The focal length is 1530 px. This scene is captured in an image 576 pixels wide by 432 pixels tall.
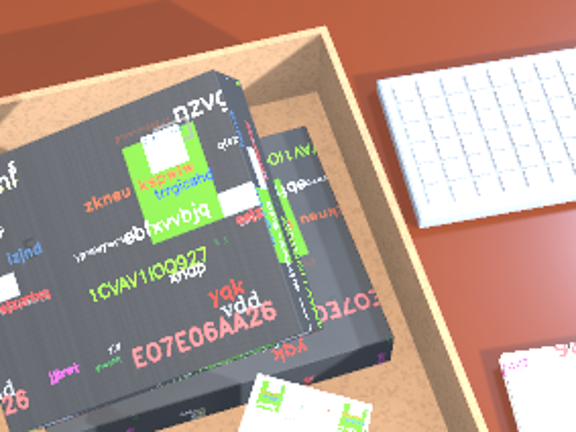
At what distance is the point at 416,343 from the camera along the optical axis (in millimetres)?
1063

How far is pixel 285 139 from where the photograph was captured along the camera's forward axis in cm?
111.4

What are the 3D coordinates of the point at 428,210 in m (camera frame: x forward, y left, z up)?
(1.114, -0.102, 0.004)

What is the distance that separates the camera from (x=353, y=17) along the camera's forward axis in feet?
4.021

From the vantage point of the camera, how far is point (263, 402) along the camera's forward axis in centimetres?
94.3

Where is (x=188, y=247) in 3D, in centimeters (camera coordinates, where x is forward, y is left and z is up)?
(91.4, 5.9, -1.9)

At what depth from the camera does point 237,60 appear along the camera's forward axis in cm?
111.8

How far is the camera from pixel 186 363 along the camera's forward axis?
91.2cm

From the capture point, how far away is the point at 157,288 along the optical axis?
918 mm

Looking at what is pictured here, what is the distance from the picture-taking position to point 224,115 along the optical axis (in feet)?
2.989

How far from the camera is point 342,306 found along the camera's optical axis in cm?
104.2
